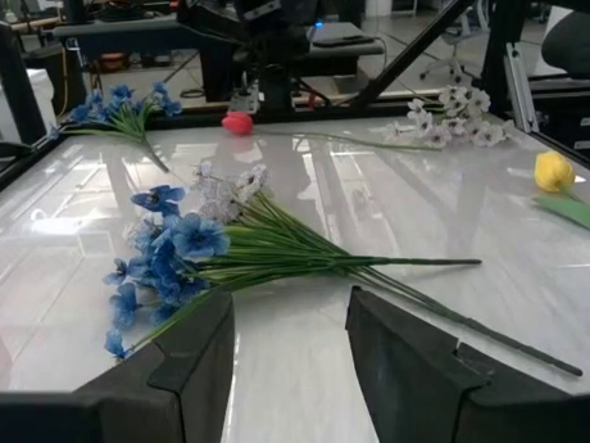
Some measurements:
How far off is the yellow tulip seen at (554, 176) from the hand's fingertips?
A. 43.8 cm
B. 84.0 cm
A.
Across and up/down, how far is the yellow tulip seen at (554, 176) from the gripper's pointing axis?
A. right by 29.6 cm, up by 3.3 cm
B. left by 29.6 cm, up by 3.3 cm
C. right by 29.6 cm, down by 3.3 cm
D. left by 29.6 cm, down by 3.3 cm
C.
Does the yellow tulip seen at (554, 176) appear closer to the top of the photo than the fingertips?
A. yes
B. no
A.
